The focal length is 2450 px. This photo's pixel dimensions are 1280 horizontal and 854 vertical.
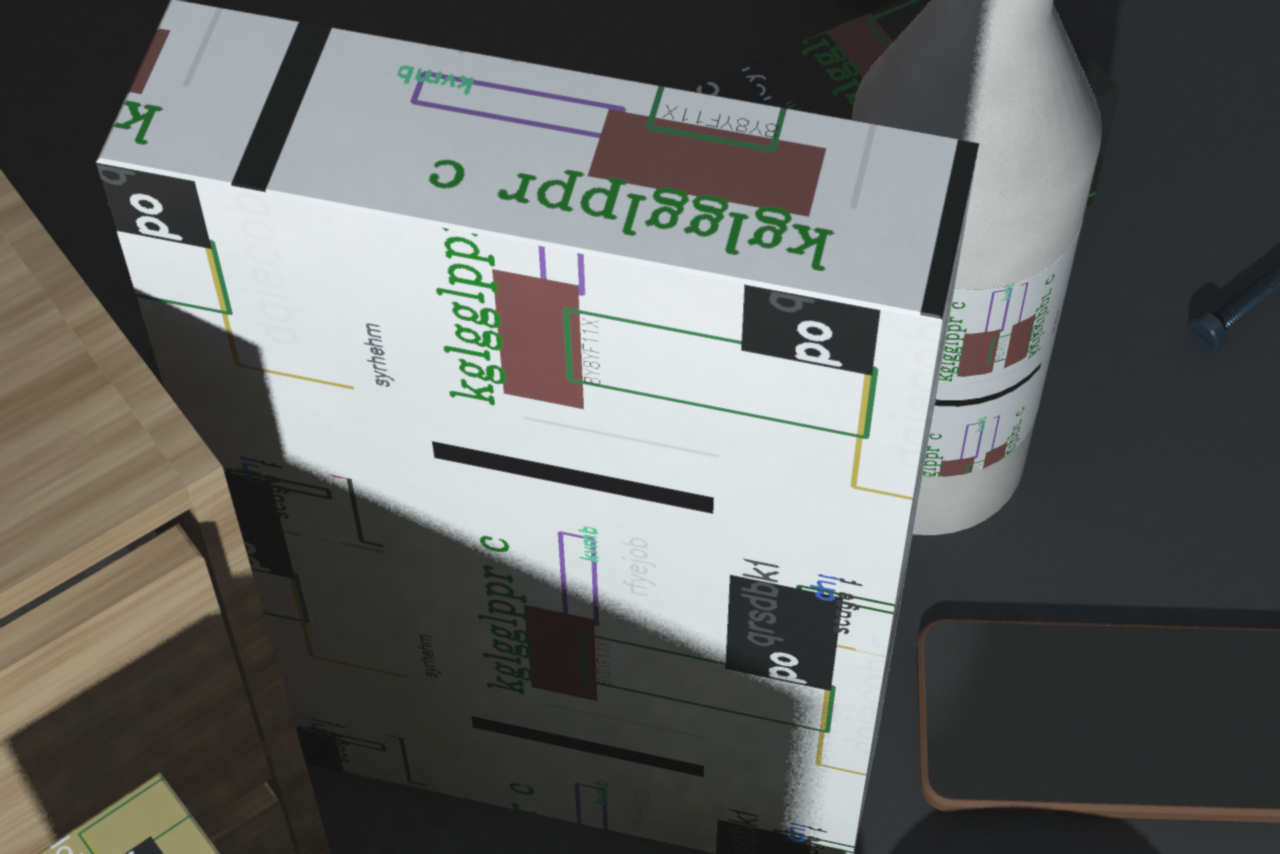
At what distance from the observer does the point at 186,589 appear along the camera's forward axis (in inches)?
22.76

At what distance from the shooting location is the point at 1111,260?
0.95 meters

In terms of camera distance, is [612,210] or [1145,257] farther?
[1145,257]

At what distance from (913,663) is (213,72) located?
1.235 feet

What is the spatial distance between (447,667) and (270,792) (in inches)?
3.20

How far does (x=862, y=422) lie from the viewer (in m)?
0.58

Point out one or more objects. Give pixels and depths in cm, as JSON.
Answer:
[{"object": "box", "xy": [551, 412], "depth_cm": 61.3}]

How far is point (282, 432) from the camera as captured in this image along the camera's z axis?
0.65m

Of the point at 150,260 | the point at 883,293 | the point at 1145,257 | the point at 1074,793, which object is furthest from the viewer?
the point at 1145,257

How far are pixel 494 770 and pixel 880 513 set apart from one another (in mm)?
235

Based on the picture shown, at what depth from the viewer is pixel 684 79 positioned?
1003 mm

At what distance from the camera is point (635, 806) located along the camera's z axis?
80.2cm

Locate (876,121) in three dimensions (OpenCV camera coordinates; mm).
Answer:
(71, -92, 736)

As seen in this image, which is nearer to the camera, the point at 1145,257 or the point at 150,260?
the point at 150,260

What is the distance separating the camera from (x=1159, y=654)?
849mm

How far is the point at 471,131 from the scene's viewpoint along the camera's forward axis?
0.57 metres

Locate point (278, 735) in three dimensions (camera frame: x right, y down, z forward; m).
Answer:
(-0.101, 0.086, 0.685)

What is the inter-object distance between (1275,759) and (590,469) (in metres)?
0.32
